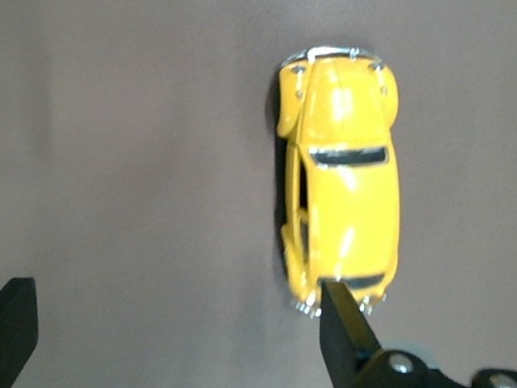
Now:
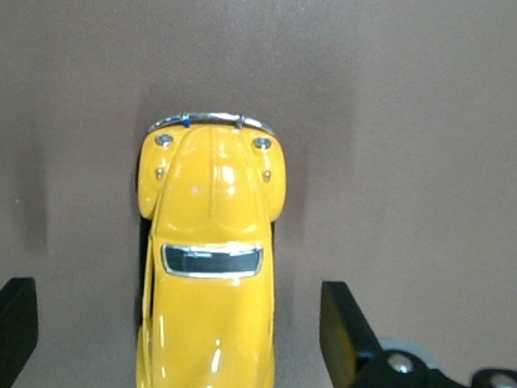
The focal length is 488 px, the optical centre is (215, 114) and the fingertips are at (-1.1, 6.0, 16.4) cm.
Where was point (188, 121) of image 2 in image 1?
[312, 55]
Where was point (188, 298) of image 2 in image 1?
[336, 185]
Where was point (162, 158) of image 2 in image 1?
[299, 84]
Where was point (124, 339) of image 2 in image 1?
[269, 241]
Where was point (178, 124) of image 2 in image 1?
[305, 59]
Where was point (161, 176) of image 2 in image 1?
[300, 97]
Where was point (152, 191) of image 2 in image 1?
[293, 110]
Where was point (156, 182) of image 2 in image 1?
[297, 102]
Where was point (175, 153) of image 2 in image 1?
[309, 79]
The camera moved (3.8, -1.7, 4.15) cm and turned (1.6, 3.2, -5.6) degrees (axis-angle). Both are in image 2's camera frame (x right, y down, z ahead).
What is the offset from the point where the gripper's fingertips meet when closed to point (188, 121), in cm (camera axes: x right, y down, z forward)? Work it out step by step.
Match in image 1: (312, 55)
Lens distortion: small
With the camera's turn undone = (312, 55) rotated by (-1.6, -3.2, 5.6) degrees = (288, 78)
Parallax in x = 288 - 188 = 100 px
Pixels from centre = 288 - 215 = 73 px
Depth = (focal length * move right - pixels from centre * move ahead) / parallax = (488 * 3.8 - 73 * 4.15) / 100 = (1854.4 - 302.95) / 100 = 1551.45 / 100 = 15.5 cm
Right of the camera = (x - centre x) * depth / focal length = (188 - 215) * 15.5 / 488 = -0.9 cm
Down from the camera = (y - centre y) * depth / focal length = (121 - 114) * 15.5 / 488 = 0.2 cm
From the fingertips = (right, down, depth) - fingertips = (-0.9, 0.2, 15.5) - (-1.1, 6.0, 16.4) = (0.2, -5.8, -0.9) cm
Between the fingers? no
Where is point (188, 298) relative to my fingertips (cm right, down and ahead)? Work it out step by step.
Match in image 1: (336, 185)
Lens distortion: small
With the camera's turn undone = (336, 185) rotated by (-1.6, -3.2, 5.6) degrees = (300, 208)
Parallax in x = 300 - 188 = 112 px
Pixels from centre = 300 - 215 = 85 px
Depth = (focal length * move right - pixels from centre * move ahead) / parallax = (488 * 3.8 - 85 * 4.15) / 112 = (1854.4 - 352.75) / 112 = 1501.65 / 112 = 13.4 cm
Right of the camera = (x - centre x) * depth / focal length = (188 - 215) * 13.4 / 488 = -0.7 cm
Down from the camera = (y - centre y) * depth / focal length = (298 - 114) * 13.4 / 488 = 5.1 cm
From the fingertips = (right, down, depth) - fingertips = (-0.7, 5.1, 13.4) - (-1.1, 6.0, 16.4) = (0.4, -0.9, -3.0) cm
Between the fingers? maybe
